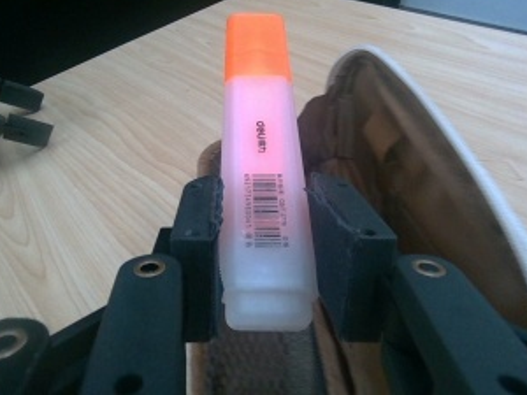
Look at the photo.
Input: Wider than 4cm? I mean the marker at (266, 244). Write 1 for yes and 0 for no.
Output: 0
